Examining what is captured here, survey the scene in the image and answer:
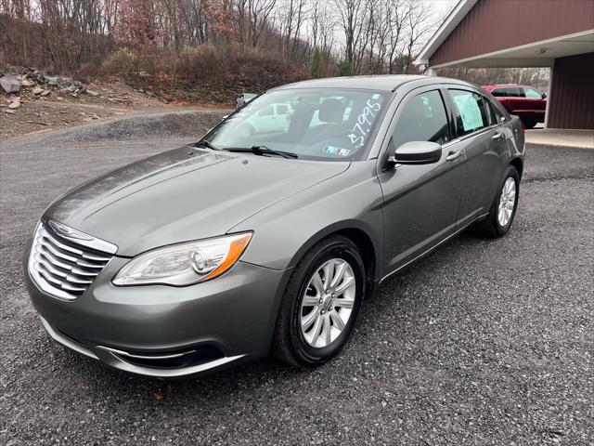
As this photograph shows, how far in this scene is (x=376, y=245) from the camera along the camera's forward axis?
2744 mm

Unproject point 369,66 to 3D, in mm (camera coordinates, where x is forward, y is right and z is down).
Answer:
(37844, 6084, -13059)

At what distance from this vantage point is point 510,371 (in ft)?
8.22

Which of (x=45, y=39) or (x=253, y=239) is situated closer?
(x=253, y=239)

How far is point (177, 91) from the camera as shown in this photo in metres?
23.5

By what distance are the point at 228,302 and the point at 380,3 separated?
4220 centimetres

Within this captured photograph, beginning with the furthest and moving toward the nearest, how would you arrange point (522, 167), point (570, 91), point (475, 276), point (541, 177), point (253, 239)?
point (570, 91) > point (541, 177) > point (522, 167) > point (475, 276) > point (253, 239)

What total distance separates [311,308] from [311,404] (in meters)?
0.49

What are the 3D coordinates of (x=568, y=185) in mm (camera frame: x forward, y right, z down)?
(7445, 4460, -618)

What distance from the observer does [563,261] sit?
13.4 ft

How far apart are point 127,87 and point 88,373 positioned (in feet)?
71.4

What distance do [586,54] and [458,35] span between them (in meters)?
4.68

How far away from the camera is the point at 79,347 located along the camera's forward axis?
213 cm

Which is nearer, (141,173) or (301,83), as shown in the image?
(141,173)

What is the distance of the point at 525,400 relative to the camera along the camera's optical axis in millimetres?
2271

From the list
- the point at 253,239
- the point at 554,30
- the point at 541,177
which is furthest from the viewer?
the point at 554,30

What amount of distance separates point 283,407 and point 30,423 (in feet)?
3.88

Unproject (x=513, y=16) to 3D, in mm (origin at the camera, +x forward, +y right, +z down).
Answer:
(13914, 6654, -6340)

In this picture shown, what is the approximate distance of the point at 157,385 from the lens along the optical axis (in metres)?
2.38

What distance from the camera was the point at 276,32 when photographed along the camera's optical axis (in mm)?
36188

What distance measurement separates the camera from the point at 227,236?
207 cm

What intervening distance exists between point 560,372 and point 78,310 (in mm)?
2507
